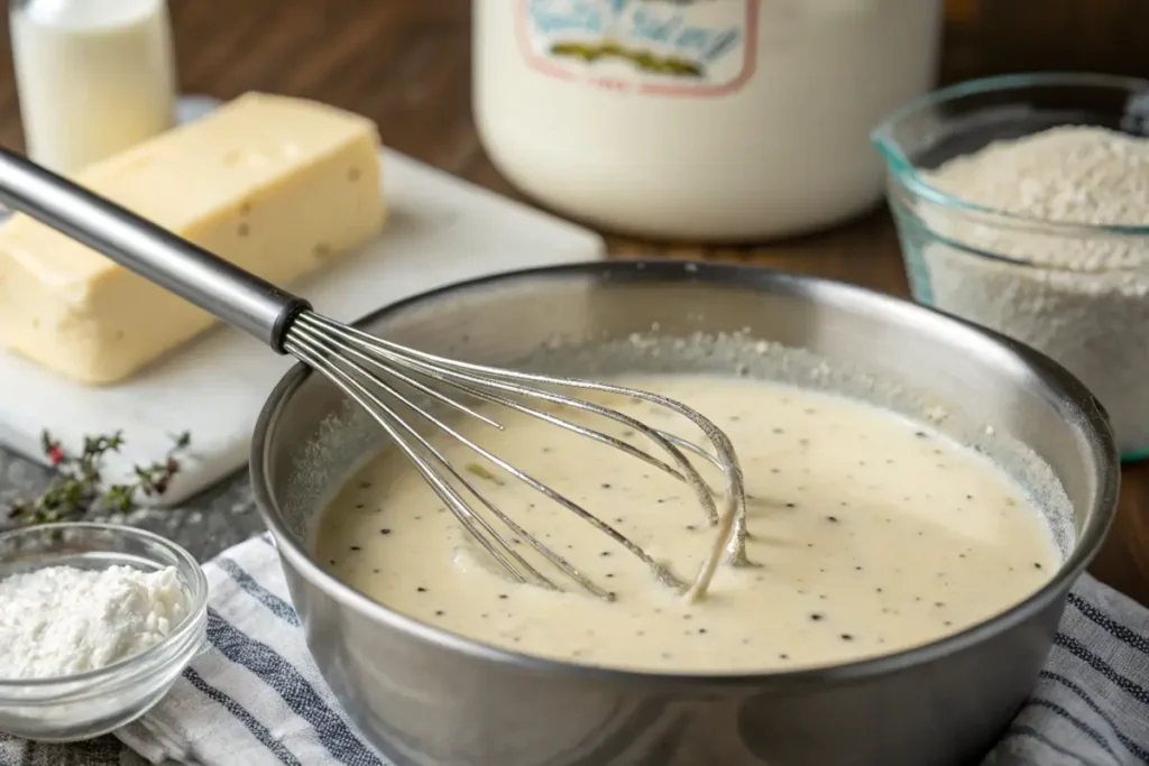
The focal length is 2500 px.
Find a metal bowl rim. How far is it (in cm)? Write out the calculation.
Location: (713, 680)
Edges: (257, 494), (1112, 487)
Size in pixels = sqrt((1112 - 257)**2 + (494 - 487)**2) = 855 px
Actual size ~ 20.3 cm
Distance = focal length * actual size / size in pixels = 2500 * 20.3 / 855 = 59.4 cm
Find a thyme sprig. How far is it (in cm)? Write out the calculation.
Location: (89, 481)
Edges: (10, 505), (185, 453)
Size in pixels = sqrt((185 - 10)**2 + (505 - 453)**2) = 183 px
Actual size ~ 5.4 cm
Distance = focal length * actual size / size in pixels = 2500 * 5.4 / 183 = 73.8 cm
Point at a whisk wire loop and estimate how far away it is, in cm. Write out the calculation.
Location: (498, 387)
Edges: (285, 345), (744, 538)
Size in pixels = sqrt((744 - 285)**2 + (538 - 345)**2) = 498 px
Actual size ~ 12.9 cm
Distance = focal length * actual size / size in pixels = 2500 * 12.9 / 498 = 64.8 cm
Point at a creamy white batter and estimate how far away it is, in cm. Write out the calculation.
Location: (811, 542)
Edges: (318, 542), (1047, 531)
Size in pixels = sqrt((1047 - 318)**2 + (542 - 531)**2) = 729 px
Actual size ~ 19.2 cm
Distance = focal length * actual size / size in pixels = 2500 * 19.2 / 729 = 65.8 cm
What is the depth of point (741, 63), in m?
0.826
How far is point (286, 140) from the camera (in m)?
0.875
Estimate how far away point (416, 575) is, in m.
0.645
